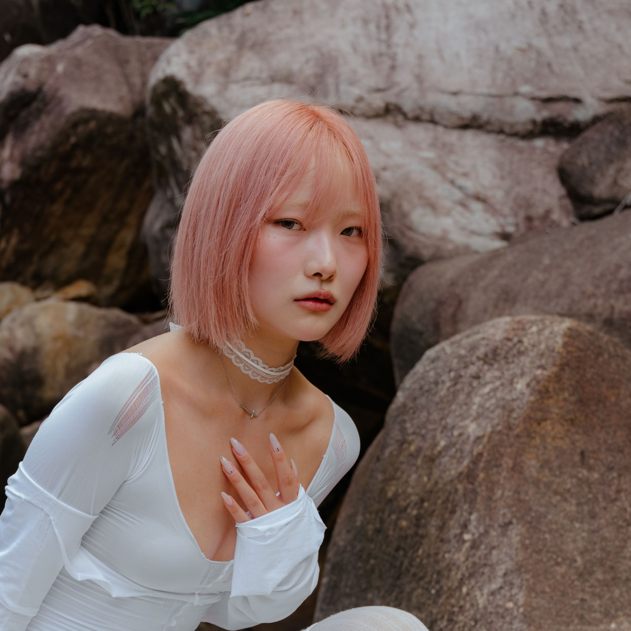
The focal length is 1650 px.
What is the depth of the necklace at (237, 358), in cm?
163.0
